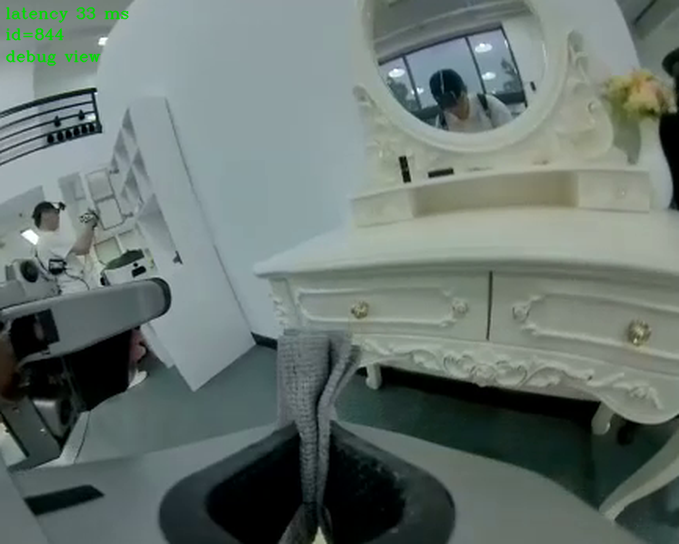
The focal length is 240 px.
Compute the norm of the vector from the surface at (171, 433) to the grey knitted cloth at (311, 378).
1.573 m
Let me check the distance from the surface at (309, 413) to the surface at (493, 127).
0.732 m
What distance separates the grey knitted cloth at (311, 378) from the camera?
That's 0.094 m.
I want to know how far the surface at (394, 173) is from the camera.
0.685 m or so.
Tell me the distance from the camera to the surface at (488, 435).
The depth is 0.685 m.
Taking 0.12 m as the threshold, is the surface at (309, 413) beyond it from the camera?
no
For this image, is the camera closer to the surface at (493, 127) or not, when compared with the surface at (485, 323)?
no
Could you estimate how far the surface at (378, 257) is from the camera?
0.358 m.
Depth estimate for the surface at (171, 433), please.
Approximately 0.982 m.
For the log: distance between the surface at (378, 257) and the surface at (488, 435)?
Straight line: 0.858 m.
